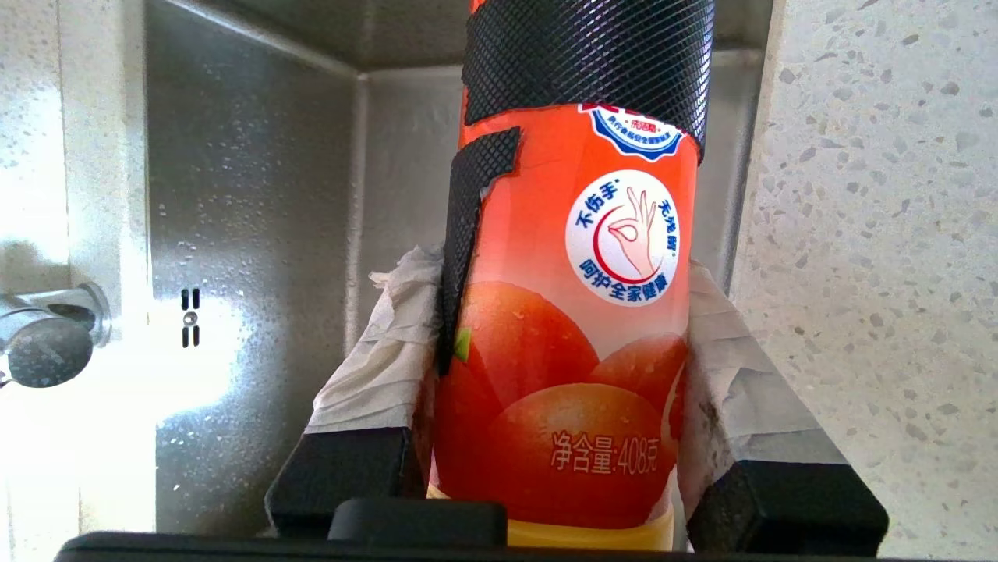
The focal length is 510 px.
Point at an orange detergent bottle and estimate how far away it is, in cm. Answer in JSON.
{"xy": [559, 391], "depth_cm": 9.6}
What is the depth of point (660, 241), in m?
0.100
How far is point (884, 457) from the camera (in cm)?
15.1
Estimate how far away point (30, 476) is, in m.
0.425
